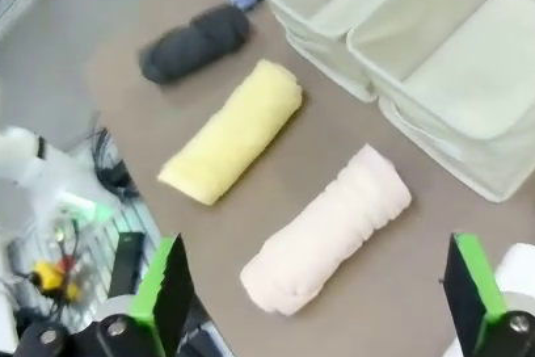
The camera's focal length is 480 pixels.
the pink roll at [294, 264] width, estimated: 2.8 in
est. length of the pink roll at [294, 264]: 8.4 in
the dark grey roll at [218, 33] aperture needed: 3.0 in
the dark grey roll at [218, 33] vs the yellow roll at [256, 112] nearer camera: The yellow roll
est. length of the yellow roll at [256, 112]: 8.6 in
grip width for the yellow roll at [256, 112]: 3.2 in
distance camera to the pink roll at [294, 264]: 19.4 in
